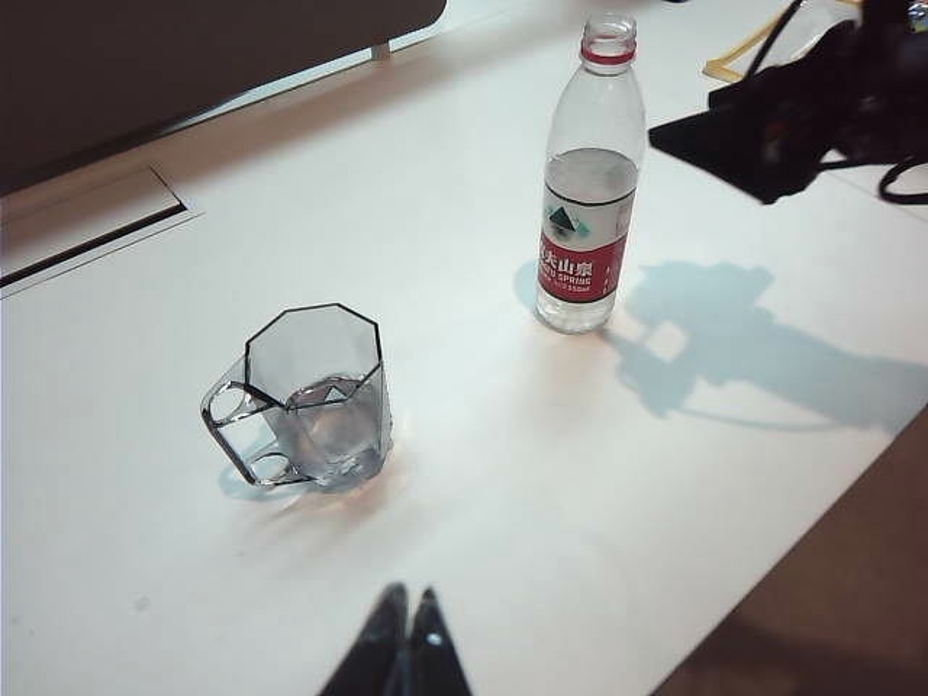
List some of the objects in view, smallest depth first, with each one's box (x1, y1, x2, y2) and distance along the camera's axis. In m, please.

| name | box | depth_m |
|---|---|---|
| clear plastic water bottle | [536, 13, 645, 334] | 0.407 |
| clear glass mug | [202, 303, 392, 492] | 0.451 |
| dark desk divider panel | [0, 0, 445, 194] | 0.622 |

